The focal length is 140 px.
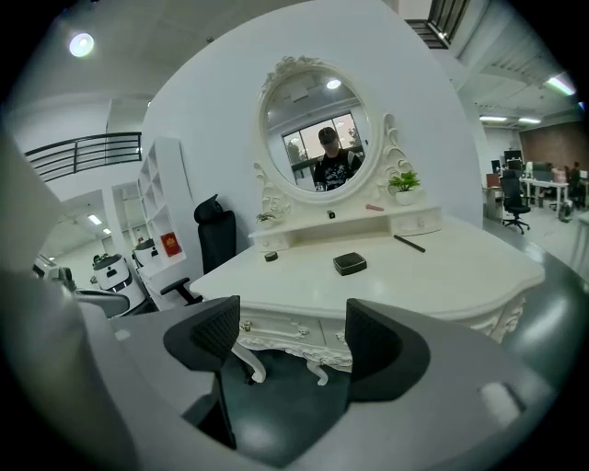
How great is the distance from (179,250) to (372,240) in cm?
196.8

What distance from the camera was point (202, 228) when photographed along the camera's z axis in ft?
3.301

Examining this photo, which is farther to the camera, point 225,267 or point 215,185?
point 215,185

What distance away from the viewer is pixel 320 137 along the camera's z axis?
531 millimetres

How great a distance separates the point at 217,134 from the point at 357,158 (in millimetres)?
908

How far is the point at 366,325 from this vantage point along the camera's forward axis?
6.2 cm

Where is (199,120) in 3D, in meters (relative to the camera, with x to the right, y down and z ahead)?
(-0.758, -0.914, 0.821)

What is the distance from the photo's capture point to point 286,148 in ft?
1.962

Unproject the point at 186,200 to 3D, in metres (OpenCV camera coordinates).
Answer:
(-0.971, -0.291, 1.081)

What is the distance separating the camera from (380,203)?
0.469m

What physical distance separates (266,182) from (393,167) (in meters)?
0.539

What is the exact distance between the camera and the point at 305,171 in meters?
0.593

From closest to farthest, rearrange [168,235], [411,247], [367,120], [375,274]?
1. [375,274]
2. [411,247]
3. [367,120]
4. [168,235]

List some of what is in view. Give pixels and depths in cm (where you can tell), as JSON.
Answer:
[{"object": "small plant", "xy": [402, 181], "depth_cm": 34.8}, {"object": "oval mirror", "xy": [320, 138]}, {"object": "pink stick", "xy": [375, 208], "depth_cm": 42.1}]

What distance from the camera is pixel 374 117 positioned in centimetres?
37.8

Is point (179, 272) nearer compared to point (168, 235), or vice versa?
point (179, 272)

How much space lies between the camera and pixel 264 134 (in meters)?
0.583

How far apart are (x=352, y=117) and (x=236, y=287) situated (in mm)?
755
